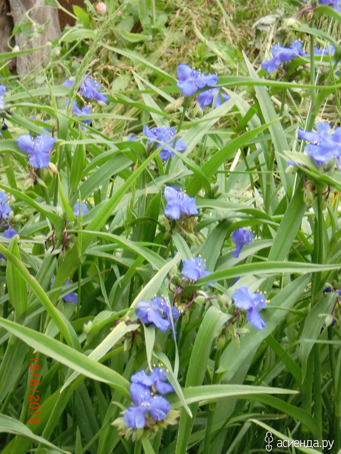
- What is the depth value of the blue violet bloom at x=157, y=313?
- 655 millimetres
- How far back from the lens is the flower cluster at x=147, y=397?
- 624 millimetres
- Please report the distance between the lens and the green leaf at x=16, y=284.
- 707 millimetres
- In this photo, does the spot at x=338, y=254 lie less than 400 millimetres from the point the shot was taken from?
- No
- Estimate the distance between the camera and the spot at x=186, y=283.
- 688 millimetres
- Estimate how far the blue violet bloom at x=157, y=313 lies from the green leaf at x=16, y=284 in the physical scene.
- 159 millimetres
